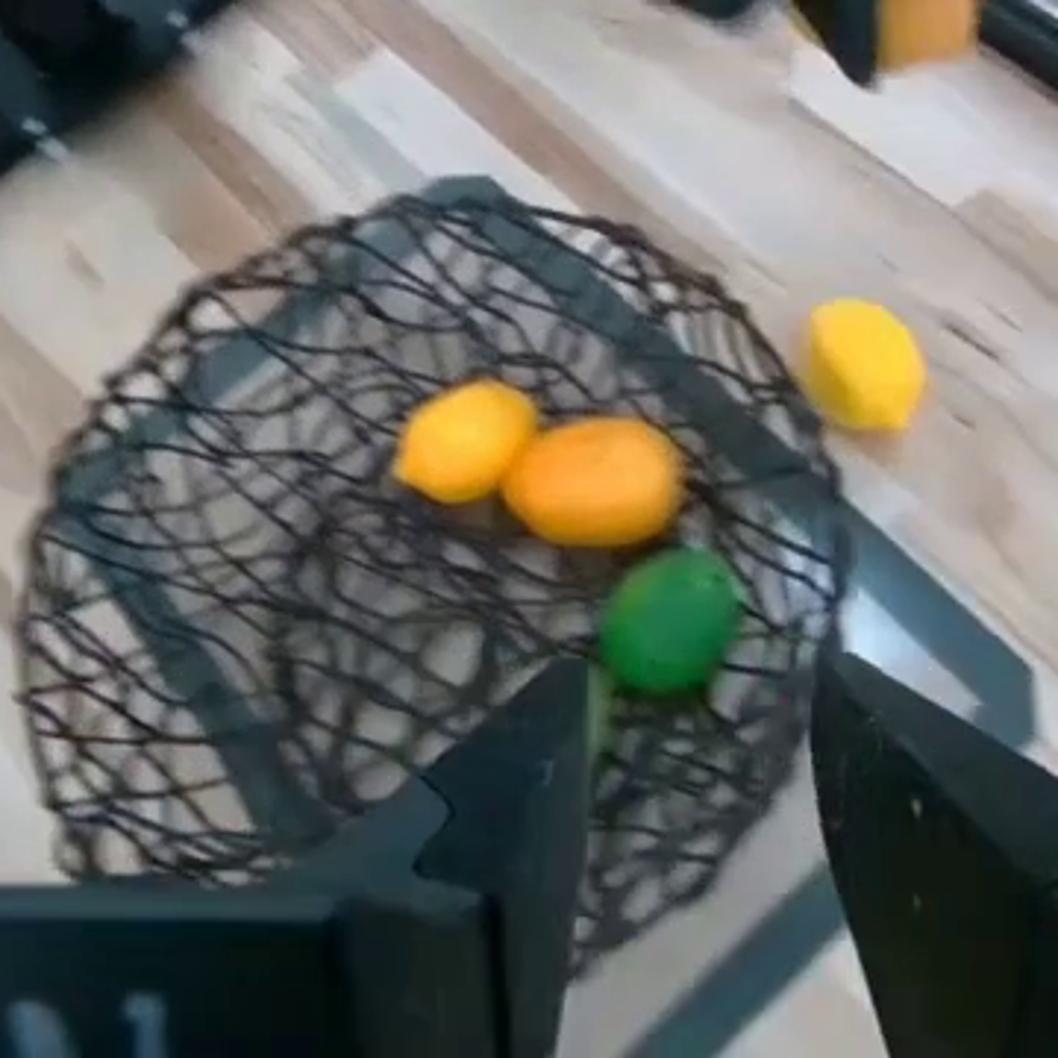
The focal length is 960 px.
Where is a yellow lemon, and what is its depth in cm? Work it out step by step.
Position in the image: (865, 380)
Edge pixels: (864, 301), (864, 427)
Span in pixels = 427 − 301 = 126 px
Actual span ≈ 5.9 cm
Depth = focal length × actual span / span in pixels = 960 × 5.9 / 126 = 45.0 cm
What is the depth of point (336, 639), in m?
0.455
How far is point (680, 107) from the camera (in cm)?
53.7
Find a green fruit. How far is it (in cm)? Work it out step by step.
Position in the image: (668, 627)
Edge pixels: (670, 551), (670, 692)
Span in pixels = 692 − 551 = 141 px
Actual span ≈ 5.7 cm
Depth = focal length × actual span / span in pixels = 960 × 5.7 / 141 = 38.8 cm
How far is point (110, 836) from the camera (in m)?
0.438
